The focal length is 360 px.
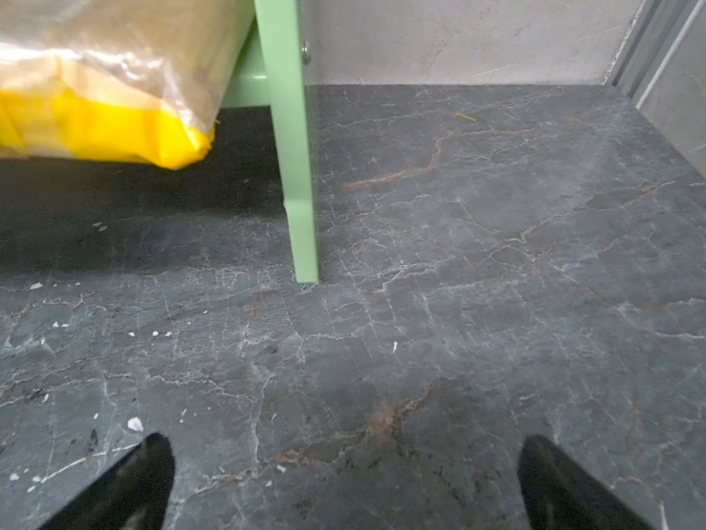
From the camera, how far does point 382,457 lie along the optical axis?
168 mm

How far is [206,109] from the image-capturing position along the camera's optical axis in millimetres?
87

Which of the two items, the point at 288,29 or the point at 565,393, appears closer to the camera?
the point at 288,29

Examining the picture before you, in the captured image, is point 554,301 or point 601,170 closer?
point 554,301

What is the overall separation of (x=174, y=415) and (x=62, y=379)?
0.219 ft

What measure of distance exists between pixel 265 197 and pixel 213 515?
19.0cm

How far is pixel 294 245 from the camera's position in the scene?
0.186m

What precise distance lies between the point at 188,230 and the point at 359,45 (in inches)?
10.84

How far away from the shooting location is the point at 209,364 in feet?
0.635

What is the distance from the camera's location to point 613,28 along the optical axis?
15.00 inches

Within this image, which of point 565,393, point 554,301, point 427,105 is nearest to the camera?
point 565,393

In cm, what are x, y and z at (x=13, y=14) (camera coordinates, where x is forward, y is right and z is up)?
(8.0, -8.0, 5.6)

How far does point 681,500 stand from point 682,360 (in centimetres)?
7.0

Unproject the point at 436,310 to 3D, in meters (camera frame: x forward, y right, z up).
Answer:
(0.214, 0.049, -0.025)

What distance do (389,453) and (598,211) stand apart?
8.90 inches

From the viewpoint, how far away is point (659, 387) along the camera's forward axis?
188 millimetres

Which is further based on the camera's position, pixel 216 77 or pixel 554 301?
pixel 554 301

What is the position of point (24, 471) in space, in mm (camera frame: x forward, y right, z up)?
(163, -149, -87)

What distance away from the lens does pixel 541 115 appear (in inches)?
13.65

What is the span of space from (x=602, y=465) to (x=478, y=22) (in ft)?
1.283

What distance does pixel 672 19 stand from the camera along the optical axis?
35.1 cm

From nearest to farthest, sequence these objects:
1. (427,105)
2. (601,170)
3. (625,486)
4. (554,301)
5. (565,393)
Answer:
(625,486), (565,393), (554,301), (601,170), (427,105)

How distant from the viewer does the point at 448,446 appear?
171mm
